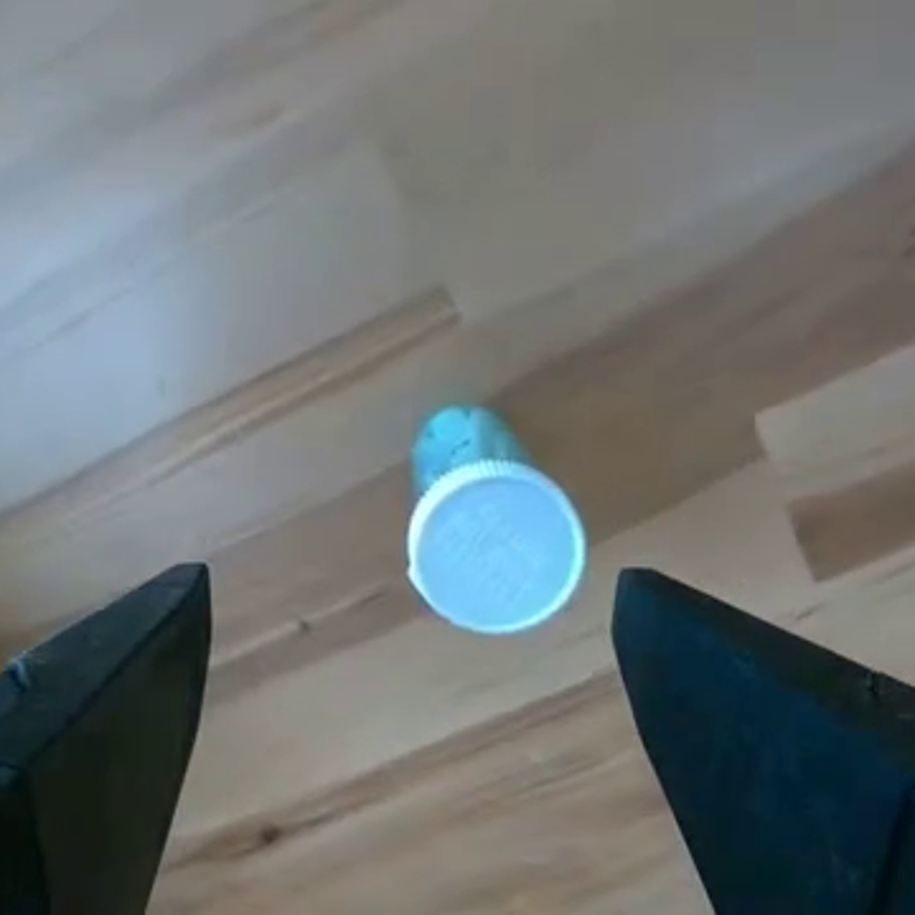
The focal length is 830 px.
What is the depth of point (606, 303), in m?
0.172
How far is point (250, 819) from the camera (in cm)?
21.3
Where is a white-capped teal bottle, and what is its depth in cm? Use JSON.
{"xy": [494, 540], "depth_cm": 12.2}
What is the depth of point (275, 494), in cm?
18.7
